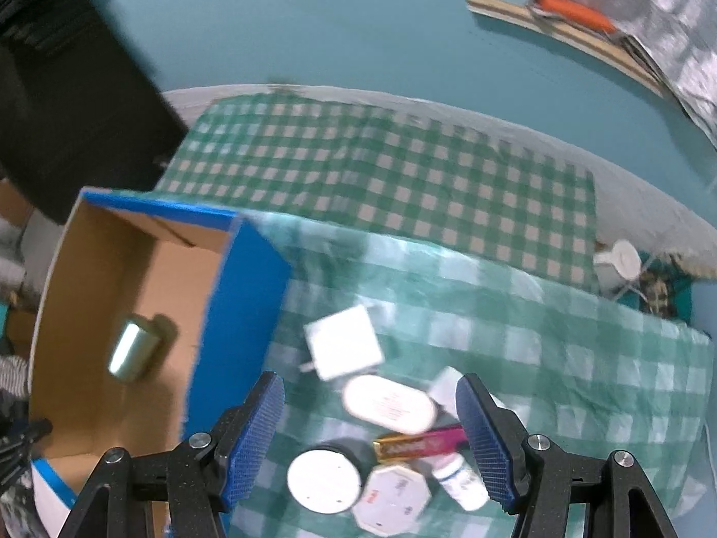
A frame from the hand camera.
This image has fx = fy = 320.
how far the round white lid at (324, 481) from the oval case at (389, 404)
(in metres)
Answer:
0.082 meters
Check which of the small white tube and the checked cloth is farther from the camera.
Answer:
The checked cloth
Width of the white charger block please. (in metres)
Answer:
0.054 meters
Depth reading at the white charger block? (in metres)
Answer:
0.242 meters
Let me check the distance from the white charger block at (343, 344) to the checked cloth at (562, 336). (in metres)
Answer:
0.200 meters
